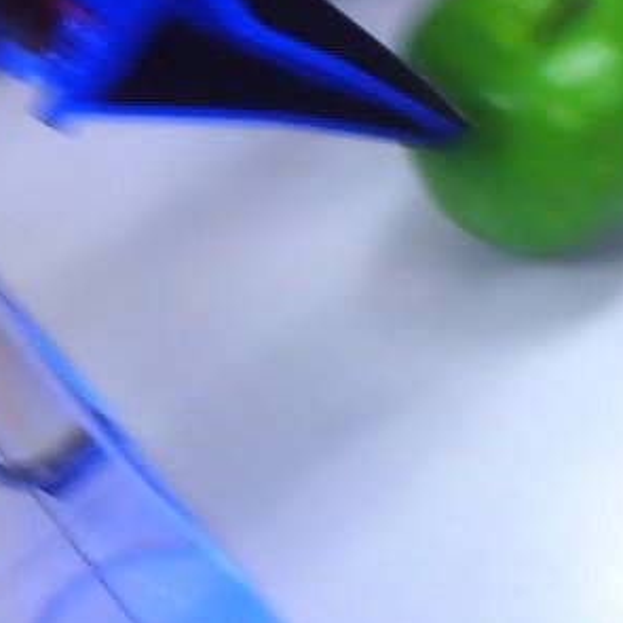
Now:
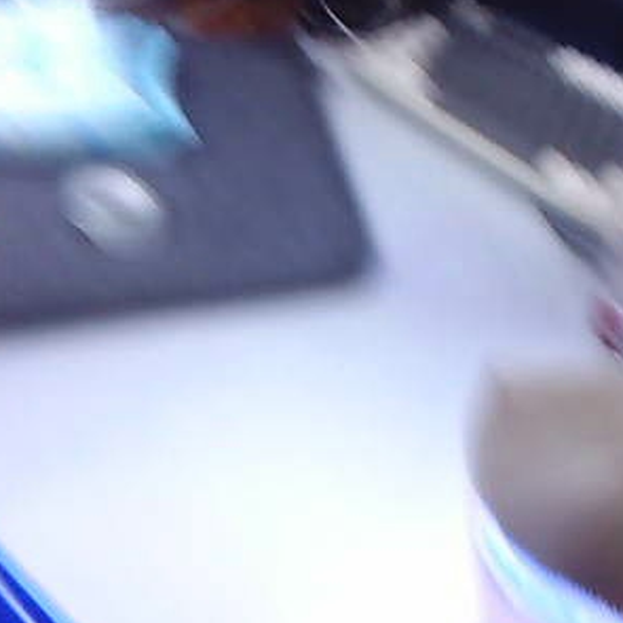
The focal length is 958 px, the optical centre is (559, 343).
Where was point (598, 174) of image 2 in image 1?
out of view
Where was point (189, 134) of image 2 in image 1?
out of view
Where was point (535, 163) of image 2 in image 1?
out of view
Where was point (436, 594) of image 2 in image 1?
out of view
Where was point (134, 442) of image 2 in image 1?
[255, 167]
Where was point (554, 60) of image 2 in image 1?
out of view
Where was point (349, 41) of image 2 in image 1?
out of view
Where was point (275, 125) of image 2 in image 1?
out of view
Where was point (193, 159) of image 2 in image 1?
out of view
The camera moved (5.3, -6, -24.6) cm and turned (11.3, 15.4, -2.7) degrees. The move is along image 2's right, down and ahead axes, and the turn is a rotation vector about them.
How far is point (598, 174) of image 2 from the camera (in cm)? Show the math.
Same point in image 1: out of view, so can't triangulate
Estimated depth ≈ 71.9 cm
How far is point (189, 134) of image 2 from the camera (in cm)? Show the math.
Same point in image 1: out of view, so can't triangulate
Estimated depth ≈ 66.4 cm
